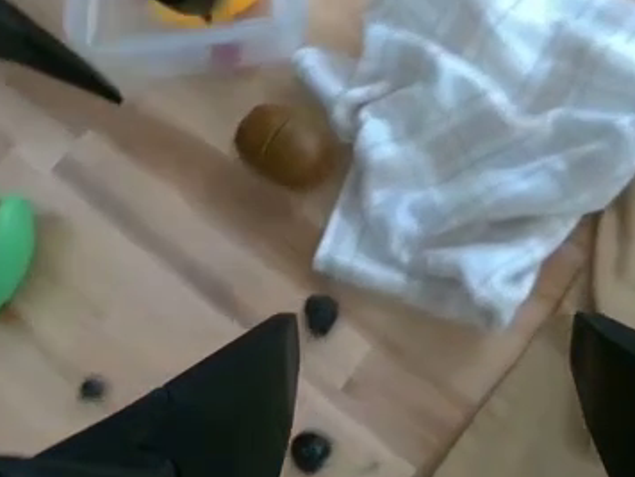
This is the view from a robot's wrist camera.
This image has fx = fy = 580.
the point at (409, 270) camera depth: 377mm.
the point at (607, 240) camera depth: 355mm.
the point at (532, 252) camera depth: 336mm.
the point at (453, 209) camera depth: 359mm.
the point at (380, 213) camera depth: 380mm.
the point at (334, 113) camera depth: 399mm.
